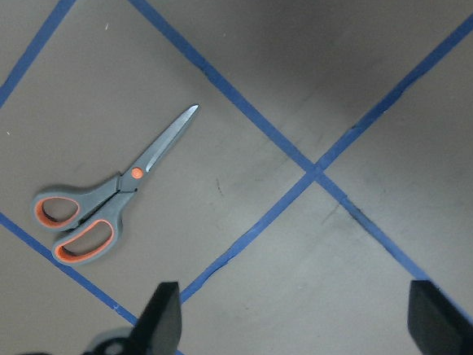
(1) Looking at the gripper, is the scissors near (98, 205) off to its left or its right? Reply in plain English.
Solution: Aligning the TCP with the scissors near (98, 205) requires a shift to the left.
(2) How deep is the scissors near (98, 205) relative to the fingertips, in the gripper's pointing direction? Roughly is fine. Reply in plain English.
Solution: Along the gripper's pointing direction, the scissors near (98, 205) lies ahead of the fingertips by 18 cm.
